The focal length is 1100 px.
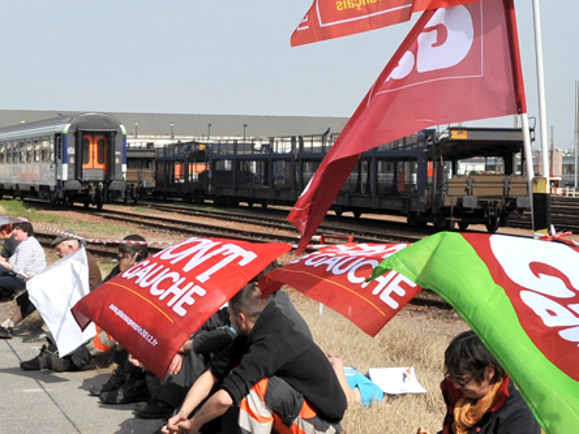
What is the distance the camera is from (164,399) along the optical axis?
293 inches

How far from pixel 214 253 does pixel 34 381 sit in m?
3.41

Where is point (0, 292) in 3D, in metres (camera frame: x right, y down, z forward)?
(-3.39, 0.89, 12.83)

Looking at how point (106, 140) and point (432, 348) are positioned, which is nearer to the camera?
point (432, 348)

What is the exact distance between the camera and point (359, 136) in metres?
5.15

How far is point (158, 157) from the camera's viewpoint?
173 feet

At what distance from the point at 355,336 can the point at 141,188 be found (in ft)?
131

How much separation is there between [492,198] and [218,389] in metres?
20.9

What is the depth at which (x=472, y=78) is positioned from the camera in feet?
16.5

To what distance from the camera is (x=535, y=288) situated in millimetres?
3528

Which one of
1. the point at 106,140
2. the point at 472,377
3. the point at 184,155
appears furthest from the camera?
the point at 184,155

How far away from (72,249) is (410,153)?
19.1 metres

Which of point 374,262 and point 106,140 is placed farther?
point 106,140

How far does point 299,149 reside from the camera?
36790 mm

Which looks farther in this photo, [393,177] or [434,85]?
[393,177]

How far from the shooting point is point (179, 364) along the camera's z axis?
685 cm

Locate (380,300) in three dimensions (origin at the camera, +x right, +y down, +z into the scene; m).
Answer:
(0.42, 0.39, 5.21)

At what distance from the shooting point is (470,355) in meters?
4.60

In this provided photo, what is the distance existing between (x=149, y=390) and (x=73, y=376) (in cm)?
142

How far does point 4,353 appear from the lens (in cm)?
997

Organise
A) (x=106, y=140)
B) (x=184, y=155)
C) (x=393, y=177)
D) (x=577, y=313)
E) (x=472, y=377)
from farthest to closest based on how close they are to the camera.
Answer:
(x=184, y=155) > (x=106, y=140) > (x=393, y=177) > (x=472, y=377) > (x=577, y=313)

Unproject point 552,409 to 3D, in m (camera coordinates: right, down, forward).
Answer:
(0.72, 0.53, 3.10)

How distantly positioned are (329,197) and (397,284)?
0.54 meters
